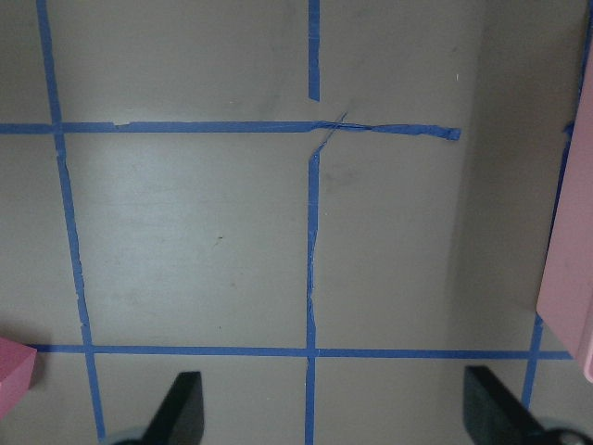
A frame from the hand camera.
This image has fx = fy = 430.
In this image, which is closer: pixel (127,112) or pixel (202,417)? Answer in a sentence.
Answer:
Between pixel (127,112) and pixel (202,417), the lens is nearest to pixel (202,417).
